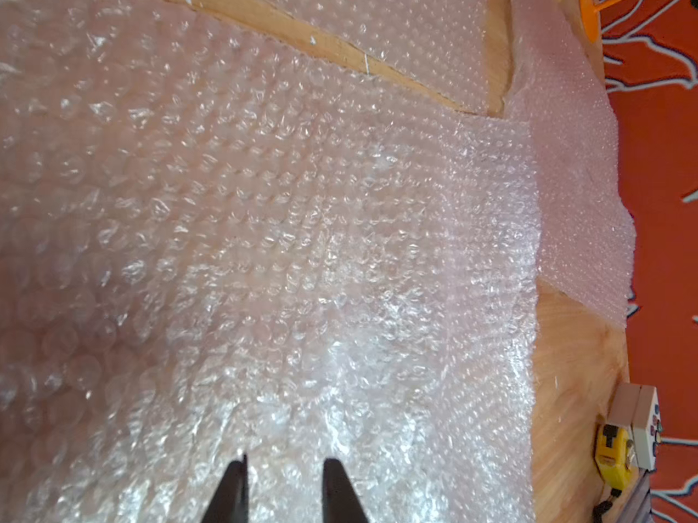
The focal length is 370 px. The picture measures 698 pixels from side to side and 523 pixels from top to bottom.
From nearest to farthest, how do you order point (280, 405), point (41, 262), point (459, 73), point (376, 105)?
point (41, 262) < point (280, 405) < point (376, 105) < point (459, 73)

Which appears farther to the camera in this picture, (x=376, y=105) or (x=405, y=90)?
(x=405, y=90)

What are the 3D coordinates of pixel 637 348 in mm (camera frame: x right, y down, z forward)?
(455, 134, 686)

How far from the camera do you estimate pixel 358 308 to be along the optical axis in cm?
18.7

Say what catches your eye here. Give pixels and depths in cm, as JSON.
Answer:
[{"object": "yellow tape measure", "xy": [613, 451], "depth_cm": 45.0}]

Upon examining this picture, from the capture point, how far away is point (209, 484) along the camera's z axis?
0.410 feet

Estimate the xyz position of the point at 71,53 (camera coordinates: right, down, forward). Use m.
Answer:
(-0.086, -0.060, 0.102)

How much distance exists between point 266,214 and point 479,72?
239mm

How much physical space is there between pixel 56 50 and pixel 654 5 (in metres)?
0.863

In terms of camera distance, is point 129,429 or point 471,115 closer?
point 129,429

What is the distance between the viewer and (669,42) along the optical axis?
2.187 feet

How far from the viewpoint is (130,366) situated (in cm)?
10.9

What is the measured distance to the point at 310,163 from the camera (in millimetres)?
171

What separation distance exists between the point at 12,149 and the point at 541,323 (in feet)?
1.303

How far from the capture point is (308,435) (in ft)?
0.523

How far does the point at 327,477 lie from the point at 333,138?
0.467 feet

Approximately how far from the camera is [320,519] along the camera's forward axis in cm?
16.2

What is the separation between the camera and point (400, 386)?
20.6 cm
